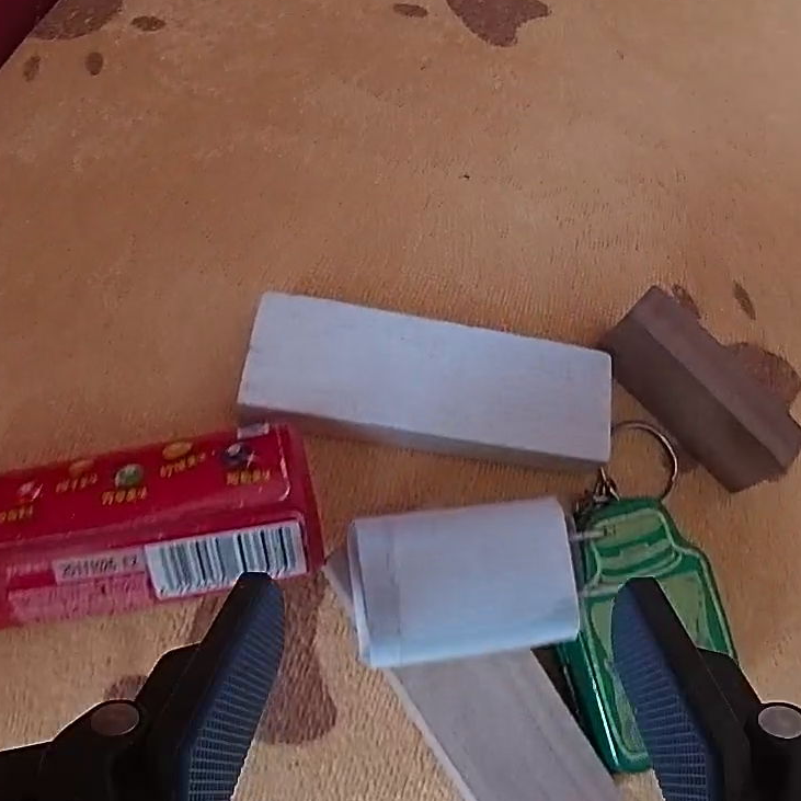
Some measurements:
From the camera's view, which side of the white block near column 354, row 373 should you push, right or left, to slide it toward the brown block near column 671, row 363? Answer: left
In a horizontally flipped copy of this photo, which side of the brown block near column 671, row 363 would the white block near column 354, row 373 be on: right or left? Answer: right
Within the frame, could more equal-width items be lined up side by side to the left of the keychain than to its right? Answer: yes
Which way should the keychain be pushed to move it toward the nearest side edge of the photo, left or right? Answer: right
